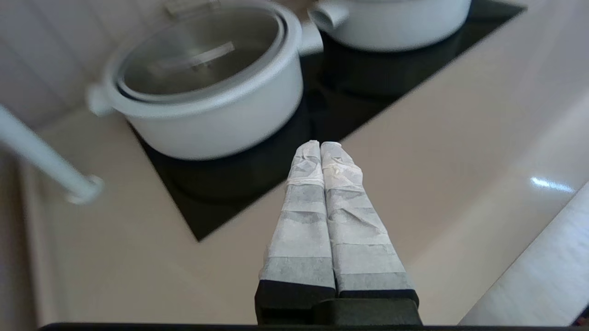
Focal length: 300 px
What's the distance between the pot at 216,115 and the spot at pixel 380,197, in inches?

10.4

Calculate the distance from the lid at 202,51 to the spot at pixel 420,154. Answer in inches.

19.5

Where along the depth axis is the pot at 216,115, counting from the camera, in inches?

17.1

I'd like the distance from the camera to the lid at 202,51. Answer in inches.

25.6

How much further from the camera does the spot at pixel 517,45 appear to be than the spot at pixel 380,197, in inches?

6.9

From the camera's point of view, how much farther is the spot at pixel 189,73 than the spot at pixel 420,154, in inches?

6.4

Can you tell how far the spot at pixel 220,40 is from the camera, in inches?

25.3

